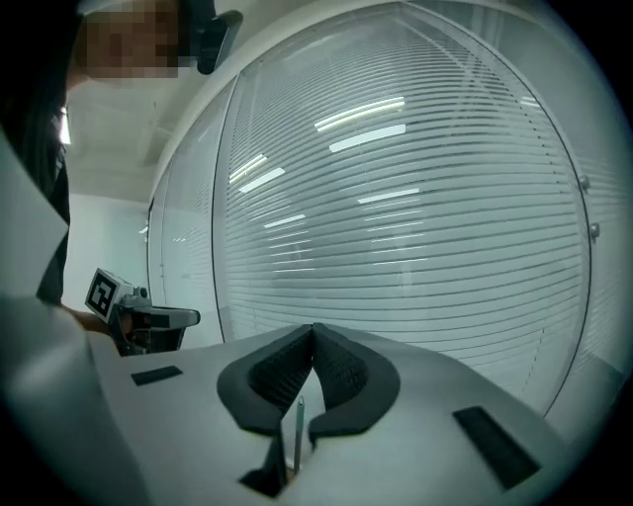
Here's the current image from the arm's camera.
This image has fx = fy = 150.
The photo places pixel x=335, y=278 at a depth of 317 millimetres.
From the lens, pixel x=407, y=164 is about 246 millimetres away.
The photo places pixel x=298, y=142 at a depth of 359 millimetres.
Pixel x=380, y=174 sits 274 millimetres from the camera.
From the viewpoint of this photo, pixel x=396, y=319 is 257 millimetres away.
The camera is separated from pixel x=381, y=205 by 276 millimetres.
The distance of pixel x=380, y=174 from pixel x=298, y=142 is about 245 millimetres.
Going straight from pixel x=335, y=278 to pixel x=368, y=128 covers 345 millimetres.
